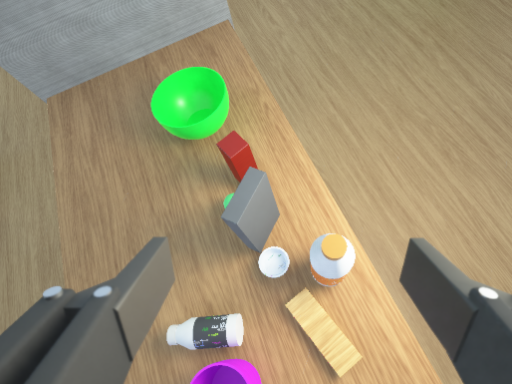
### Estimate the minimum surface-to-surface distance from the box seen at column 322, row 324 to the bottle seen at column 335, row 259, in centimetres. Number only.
2.1

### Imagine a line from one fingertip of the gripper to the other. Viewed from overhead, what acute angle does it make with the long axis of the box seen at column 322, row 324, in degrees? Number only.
52

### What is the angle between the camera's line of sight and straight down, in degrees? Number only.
29

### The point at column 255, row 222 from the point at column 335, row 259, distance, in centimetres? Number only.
13.4

